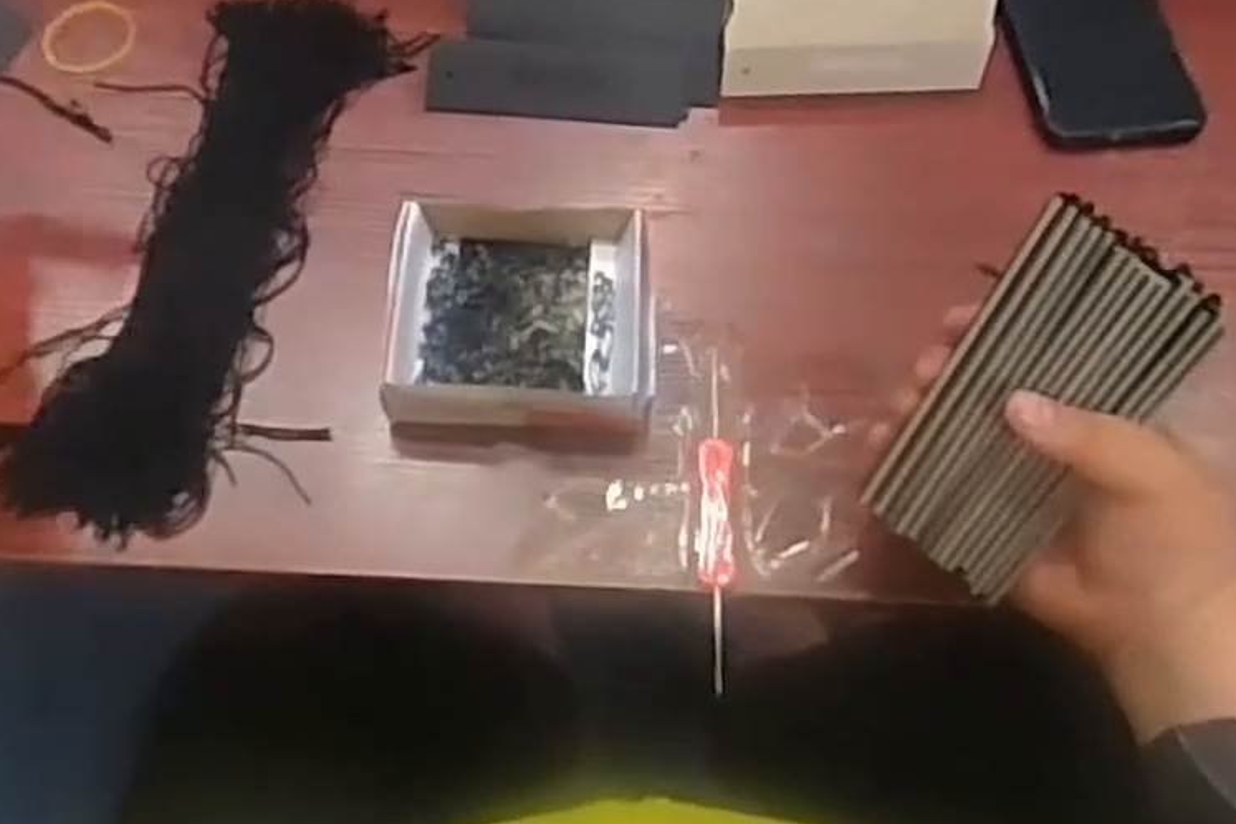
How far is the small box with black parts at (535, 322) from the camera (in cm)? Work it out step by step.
Edges: (387, 330), (655, 330)
Actual span ≈ 11.9 cm
Span in pixels = 655 - 387 = 268 px
Focal length ≈ 1290 px
Depth = focal length × actual span / span in pixels = 1290 × 11.9 / 268 = 57.3 cm
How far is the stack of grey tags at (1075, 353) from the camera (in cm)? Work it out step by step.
Edges: (1150, 247), (936, 569)
Actual span ≈ 13.9 cm
Span in pixels = √((1150 - 936)² + (569 - 247)²) = 387 px
Depth = focal length × actual span / span in pixels = 1290 × 13.9 / 387 = 46.3 cm
